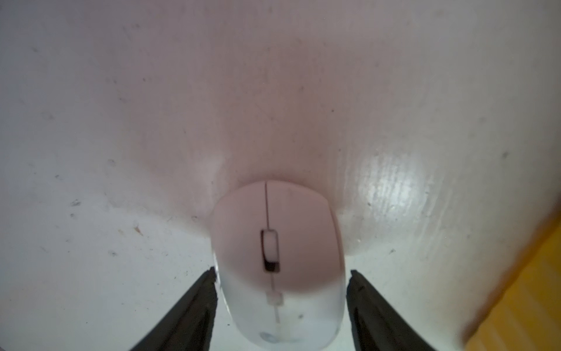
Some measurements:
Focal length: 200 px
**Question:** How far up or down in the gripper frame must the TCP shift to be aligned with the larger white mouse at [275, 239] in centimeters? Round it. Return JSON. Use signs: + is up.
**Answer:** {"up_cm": 3}

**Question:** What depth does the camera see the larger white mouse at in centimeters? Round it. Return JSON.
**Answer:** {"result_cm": 8}

